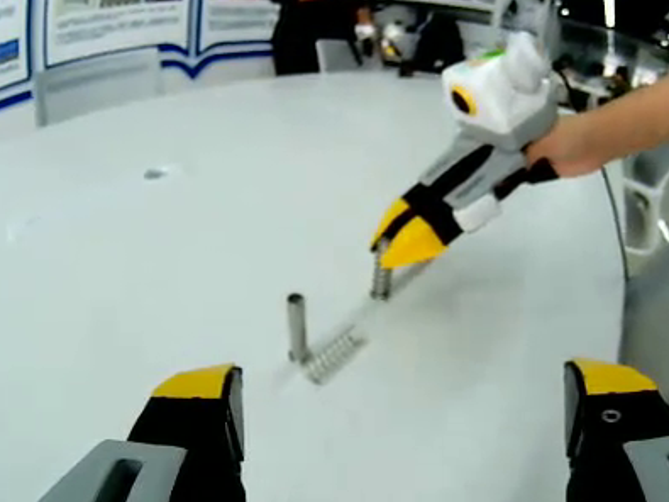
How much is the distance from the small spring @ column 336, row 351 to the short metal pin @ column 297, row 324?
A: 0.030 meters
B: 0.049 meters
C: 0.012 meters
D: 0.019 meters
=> B
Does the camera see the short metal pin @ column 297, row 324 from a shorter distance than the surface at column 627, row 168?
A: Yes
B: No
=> A
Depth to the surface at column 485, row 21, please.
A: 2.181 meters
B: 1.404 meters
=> A
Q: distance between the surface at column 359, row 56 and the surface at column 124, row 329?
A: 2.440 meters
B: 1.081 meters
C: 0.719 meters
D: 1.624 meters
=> D
